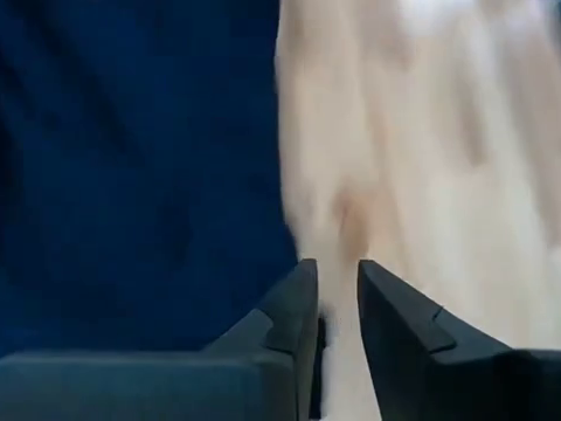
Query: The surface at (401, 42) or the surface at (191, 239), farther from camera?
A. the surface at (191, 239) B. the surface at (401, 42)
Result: B
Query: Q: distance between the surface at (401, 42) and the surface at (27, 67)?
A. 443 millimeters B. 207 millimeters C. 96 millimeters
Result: B
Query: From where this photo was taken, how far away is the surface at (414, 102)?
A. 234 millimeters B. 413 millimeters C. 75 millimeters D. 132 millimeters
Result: A
